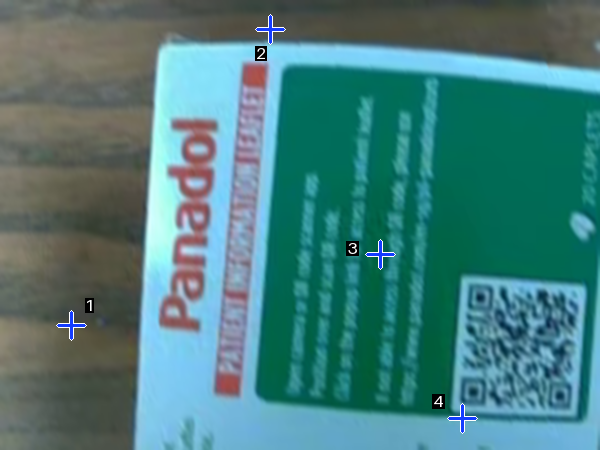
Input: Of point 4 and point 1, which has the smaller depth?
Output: point 4
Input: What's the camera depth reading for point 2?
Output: 10.4 centimeters
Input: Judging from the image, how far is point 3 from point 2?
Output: 4.6 centimeters
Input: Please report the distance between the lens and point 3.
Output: 7.2 centimeters
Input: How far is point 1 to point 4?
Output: 6.1 centimeters
